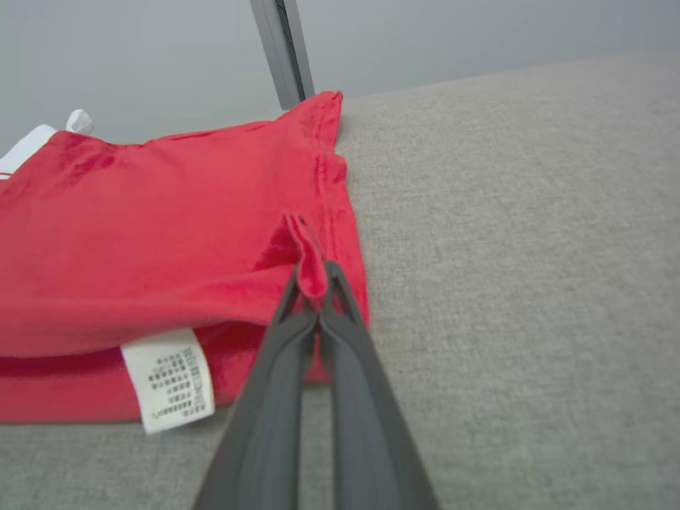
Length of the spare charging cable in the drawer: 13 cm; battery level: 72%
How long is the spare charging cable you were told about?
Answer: 13 cm
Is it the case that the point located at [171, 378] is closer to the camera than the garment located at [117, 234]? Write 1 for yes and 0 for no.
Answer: 1
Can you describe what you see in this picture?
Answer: A gripper is pinching the edge of a folded red cloth item with a white printed tag, lying on a grey fabric-like surface.
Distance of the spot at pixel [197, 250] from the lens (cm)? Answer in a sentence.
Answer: It's about 18.1 centimetres away.
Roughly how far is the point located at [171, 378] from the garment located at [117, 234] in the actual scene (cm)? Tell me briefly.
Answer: Around 13.0 centimetres.
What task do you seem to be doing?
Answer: Folding or picking up red fabric
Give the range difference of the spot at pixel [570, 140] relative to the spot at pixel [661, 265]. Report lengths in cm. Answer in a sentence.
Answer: The spot at pixel [570, 140] is 6.6 centimetres farther back.
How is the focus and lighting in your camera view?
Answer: The lighting is even and fairly soft, while the gripper close to the camera looks blurry.
